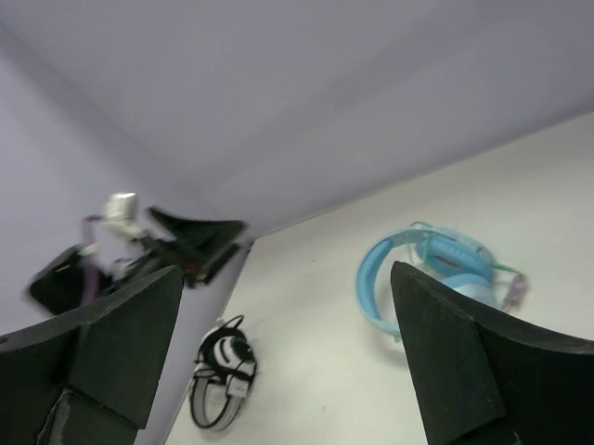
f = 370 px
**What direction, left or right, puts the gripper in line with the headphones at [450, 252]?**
Looks like right.

